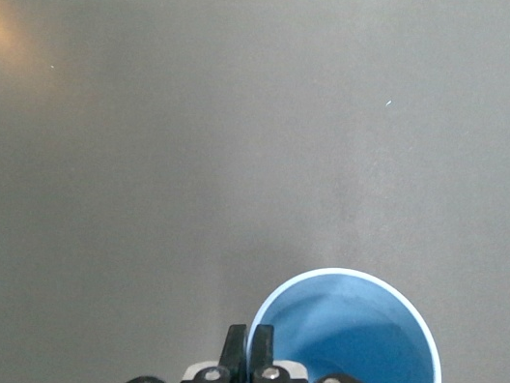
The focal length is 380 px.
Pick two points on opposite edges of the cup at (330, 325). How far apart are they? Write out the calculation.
Physical size ≈ 7.3 cm
Edges: (263, 304), (438, 359)
Apparent size = √((438 - 263)² + (359 - 304)²) = 183 px
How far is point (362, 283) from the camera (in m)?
0.169
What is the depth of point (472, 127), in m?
0.355
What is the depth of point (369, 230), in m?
0.312
